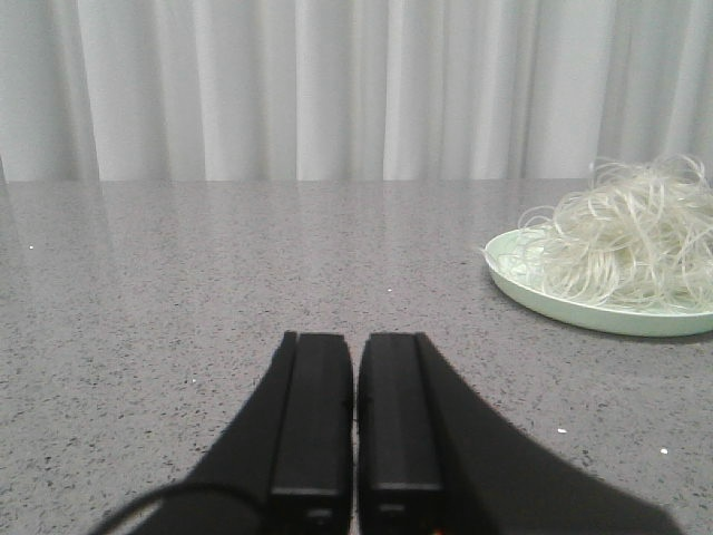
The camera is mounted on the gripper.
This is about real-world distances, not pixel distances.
distance from the spot at pixel x=51, y=240 to the spot at pixel x=541, y=55? -> 0.649 metres.
distance from the spot at pixel x=599, y=342 to the spot at pixel x=592, y=206? -> 0.099 metres.
distance from the spot at pixel x=330, y=353 to the spot at pixel x=133, y=154? -> 0.770 metres.
how much farther is the spot at pixel x=51, y=240 compared to the spot at pixel x=599, y=342 -> 0.202 metres.
